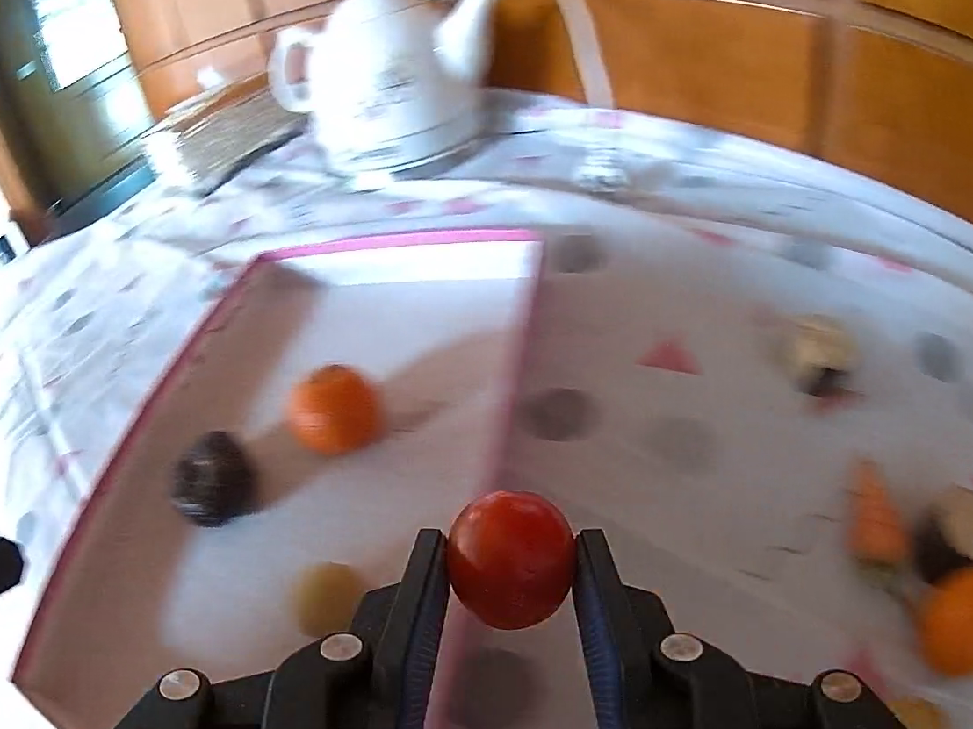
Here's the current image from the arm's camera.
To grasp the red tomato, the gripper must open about 1.0 in.
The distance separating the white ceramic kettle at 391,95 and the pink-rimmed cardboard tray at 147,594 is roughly 15.1 in.
